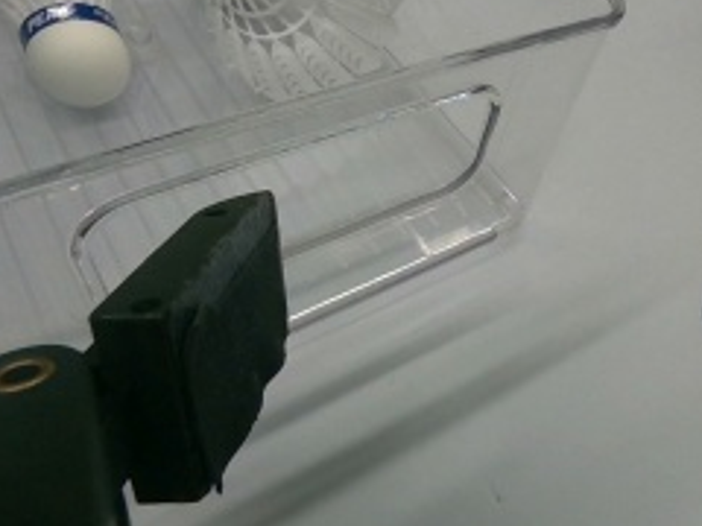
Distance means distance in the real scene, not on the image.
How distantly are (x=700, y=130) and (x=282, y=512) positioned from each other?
8.08 inches

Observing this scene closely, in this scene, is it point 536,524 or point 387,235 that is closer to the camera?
point 536,524

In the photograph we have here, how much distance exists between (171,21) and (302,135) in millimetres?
153

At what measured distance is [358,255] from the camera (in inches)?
7.27

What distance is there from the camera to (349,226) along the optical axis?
190 millimetres

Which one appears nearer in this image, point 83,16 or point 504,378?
point 504,378

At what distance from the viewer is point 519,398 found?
162mm

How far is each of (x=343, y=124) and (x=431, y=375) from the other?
0.249 ft

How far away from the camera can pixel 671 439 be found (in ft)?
0.514

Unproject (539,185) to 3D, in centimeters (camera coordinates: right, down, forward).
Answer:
(6.4, -2.6, 20.8)

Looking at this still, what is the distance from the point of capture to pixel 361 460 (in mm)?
151

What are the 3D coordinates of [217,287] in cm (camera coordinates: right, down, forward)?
(-1.6, 0.3, 8.3)

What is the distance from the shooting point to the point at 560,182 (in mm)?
208

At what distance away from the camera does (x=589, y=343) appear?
172 mm

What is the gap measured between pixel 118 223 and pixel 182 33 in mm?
88

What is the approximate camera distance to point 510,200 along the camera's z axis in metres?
0.200

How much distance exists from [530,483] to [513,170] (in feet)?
0.290

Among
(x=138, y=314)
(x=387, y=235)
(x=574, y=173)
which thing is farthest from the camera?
(x=574, y=173)

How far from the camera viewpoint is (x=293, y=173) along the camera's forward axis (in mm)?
202

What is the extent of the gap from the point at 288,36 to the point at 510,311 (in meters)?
0.125

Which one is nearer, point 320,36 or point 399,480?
point 399,480

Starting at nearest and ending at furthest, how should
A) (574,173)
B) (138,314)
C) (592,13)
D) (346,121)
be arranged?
(138,314) < (346,121) < (592,13) < (574,173)

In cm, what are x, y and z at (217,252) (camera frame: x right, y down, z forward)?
(-1.7, -0.1, 8.8)
